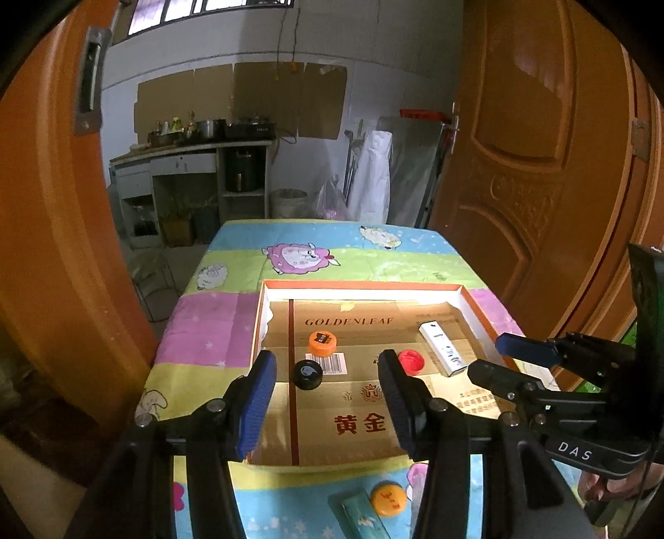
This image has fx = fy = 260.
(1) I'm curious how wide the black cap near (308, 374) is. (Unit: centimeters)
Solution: Roughly 2.9 centimeters.
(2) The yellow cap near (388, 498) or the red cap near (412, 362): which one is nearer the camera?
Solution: The yellow cap is nearer.
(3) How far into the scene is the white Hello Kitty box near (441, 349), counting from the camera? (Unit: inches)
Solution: It's about 10.8 inches away.
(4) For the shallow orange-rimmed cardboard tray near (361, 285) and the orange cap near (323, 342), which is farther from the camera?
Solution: The shallow orange-rimmed cardboard tray is deeper.
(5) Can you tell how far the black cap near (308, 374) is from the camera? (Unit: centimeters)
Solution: Around 23.1 centimeters.
